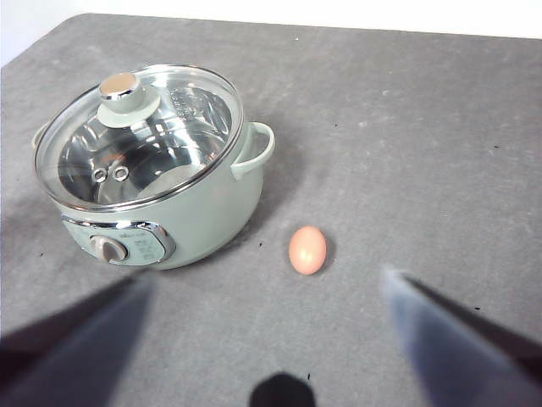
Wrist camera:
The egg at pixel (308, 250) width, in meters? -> Just about 0.044 meters.
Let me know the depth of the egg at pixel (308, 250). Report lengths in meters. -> It's roughly 0.420 meters from the lens.
